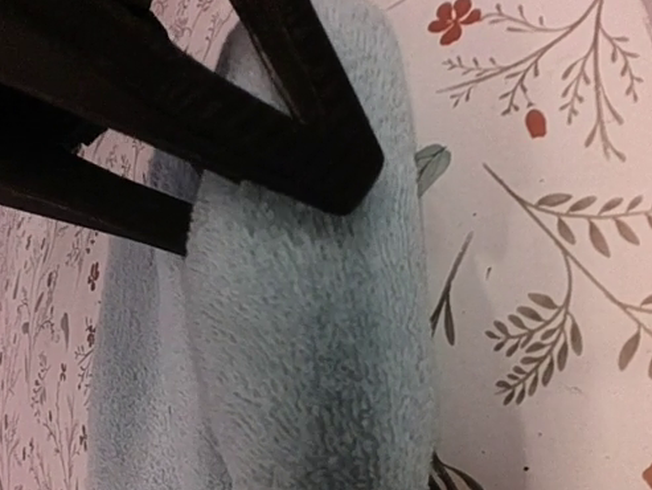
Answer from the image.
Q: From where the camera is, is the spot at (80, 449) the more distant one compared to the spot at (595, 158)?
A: Yes
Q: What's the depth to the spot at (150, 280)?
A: I'd estimate 183 mm.
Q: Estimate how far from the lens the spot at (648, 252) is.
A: I'd estimate 79 mm.
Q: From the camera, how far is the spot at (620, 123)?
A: About 88 mm from the camera.
